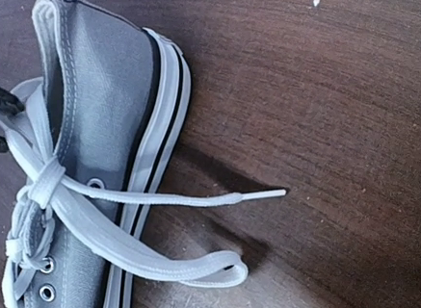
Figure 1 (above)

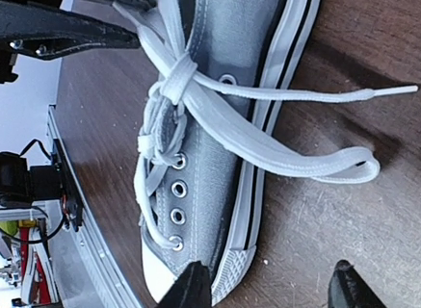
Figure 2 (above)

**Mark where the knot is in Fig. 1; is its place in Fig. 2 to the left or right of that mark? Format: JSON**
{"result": "right"}

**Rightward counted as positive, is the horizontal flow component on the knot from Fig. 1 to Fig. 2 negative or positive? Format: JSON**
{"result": "positive"}

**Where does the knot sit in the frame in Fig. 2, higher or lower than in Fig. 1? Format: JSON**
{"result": "higher"}

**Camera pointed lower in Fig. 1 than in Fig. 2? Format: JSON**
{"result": "no"}

